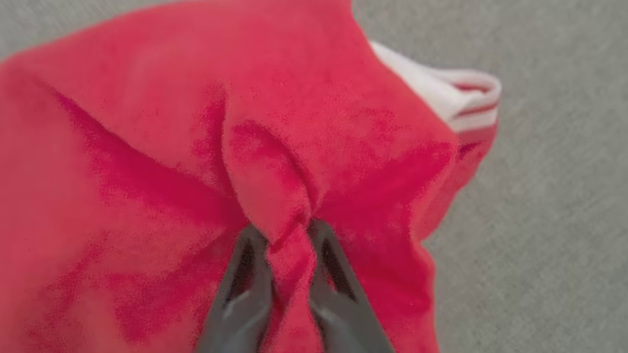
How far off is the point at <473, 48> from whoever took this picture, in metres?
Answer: approx. 0.203 m
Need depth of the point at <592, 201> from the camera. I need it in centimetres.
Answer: approx. 20.2 cm
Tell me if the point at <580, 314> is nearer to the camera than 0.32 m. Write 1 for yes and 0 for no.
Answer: 1
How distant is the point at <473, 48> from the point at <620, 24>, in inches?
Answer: approx. 3.0 in
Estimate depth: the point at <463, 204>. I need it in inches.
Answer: approx. 7.5 in
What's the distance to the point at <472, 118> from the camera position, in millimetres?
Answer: approx. 148 mm
